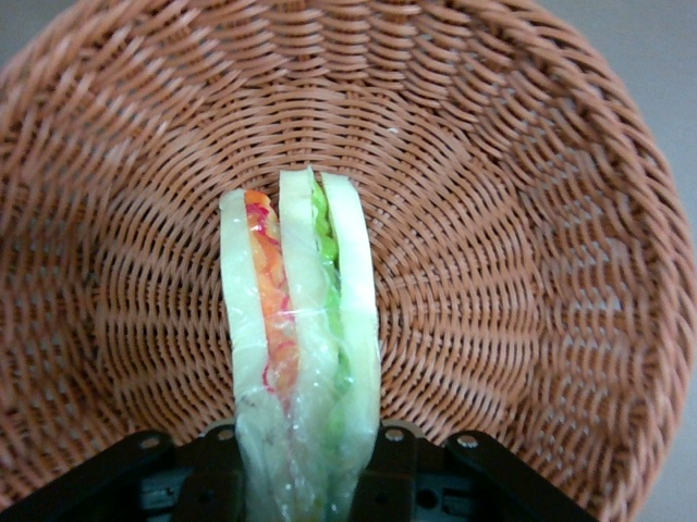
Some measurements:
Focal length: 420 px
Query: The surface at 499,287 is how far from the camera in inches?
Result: 7.8 inches
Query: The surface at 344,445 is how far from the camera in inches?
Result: 4.3 inches
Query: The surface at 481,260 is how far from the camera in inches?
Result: 7.8 inches
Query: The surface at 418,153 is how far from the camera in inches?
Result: 7.6 inches
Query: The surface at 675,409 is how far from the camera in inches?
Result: 6.4 inches
